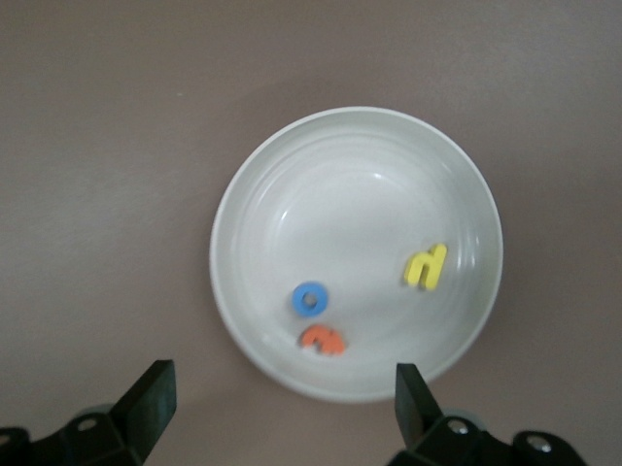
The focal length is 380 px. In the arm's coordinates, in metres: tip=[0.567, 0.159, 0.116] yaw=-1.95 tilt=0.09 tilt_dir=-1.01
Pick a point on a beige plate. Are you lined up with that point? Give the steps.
Beige plate: pixel (361, 183)
Spot straight below the gripper: (289, 311)
Offset right in the image: about 0.052 m
Offset up in the image: about 0.090 m
Image right, in the arm's axes = (cos(yaw), sin(yaw)) = (cos(-1.95), sin(-1.95)) = (-0.370, -0.929)
Image up, in the arm's axes = (-sin(yaw), cos(yaw)) = (0.929, -0.370)
Move = offset right * image right + offset up * image up = 0.052 * (-0.370, -0.929) + 0.090 * (0.929, -0.370) = (0.064, -0.082) m
Target = tip + move = (0.567, 0.159) + (0.064, -0.082) = (0.631, 0.077) m
Length of the move = sqrt(0.064^2 + (-0.082)^2) = 0.104 m
Lined up (within 0.02 m)? 0.104 >= 0.02, so no
